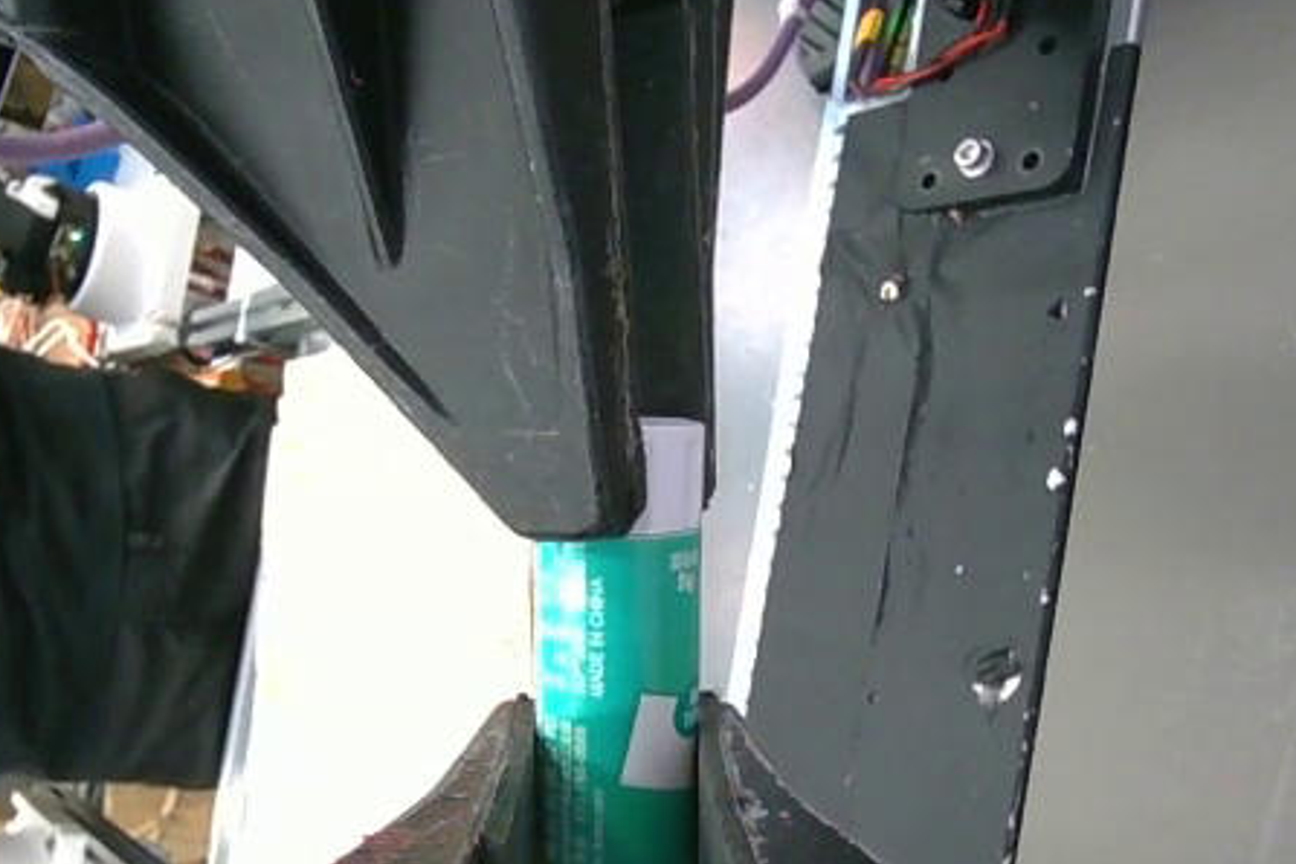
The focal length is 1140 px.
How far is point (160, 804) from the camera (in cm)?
95.4
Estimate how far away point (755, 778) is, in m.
0.115
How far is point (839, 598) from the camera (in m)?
0.414
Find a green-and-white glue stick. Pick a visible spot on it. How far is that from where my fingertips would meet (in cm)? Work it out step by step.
Where the fingertips would meet: at (623, 729), depth ≈ 14.9 cm
Green-and-white glue stick: at (616, 601), depth ≈ 12.3 cm
Forward = object depth - fingertip depth = 12.3 - 14.9 = -2.6 cm
Right of the fingertips ≈ 0.0 cm
Down from the fingertips ≈ -1.7 cm
Total distance = √(forward² + right² + down²) = √((-2.6)² + 0.0² + (-1.7)²) = 3.1 cm
